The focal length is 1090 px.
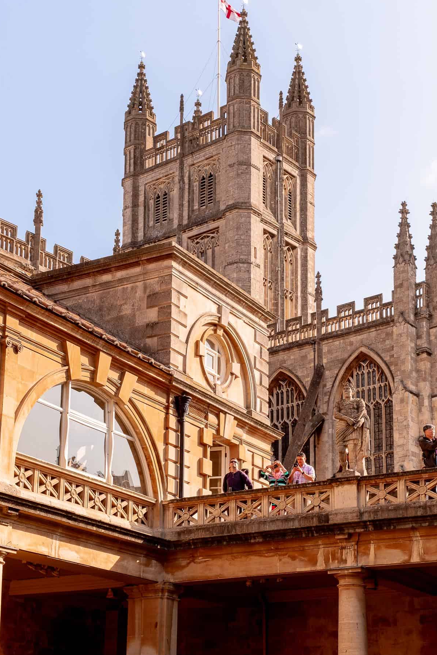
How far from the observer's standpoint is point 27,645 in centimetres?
2463

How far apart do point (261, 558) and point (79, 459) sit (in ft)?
13.4

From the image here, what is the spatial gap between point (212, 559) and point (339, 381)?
27.0 meters

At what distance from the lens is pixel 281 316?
2578 inches

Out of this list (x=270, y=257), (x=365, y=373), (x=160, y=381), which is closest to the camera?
(x=160, y=381)

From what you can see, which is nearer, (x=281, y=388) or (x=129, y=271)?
(x=129, y=271)

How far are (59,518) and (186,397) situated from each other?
5636 millimetres

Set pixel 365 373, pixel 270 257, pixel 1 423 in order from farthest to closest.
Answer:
pixel 270 257, pixel 365 373, pixel 1 423

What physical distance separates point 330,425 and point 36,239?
49.5ft

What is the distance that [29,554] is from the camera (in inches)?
767

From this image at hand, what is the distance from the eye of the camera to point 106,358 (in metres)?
22.3

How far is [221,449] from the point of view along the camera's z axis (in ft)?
87.1

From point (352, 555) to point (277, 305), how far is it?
1802 inches

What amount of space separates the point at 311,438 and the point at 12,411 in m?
29.6

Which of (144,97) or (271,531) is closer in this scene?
(271,531)

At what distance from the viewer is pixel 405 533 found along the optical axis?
19729mm

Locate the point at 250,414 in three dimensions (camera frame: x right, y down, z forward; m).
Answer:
(0.81, 2.21, 27.55)

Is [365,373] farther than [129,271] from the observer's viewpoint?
Yes

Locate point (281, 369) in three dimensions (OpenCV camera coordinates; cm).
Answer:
(293, 195, 5088)

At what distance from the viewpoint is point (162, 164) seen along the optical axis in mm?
72569

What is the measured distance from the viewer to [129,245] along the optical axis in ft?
234

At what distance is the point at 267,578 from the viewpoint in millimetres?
21429

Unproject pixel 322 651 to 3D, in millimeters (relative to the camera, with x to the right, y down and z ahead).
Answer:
(2380, 7410, 24832)
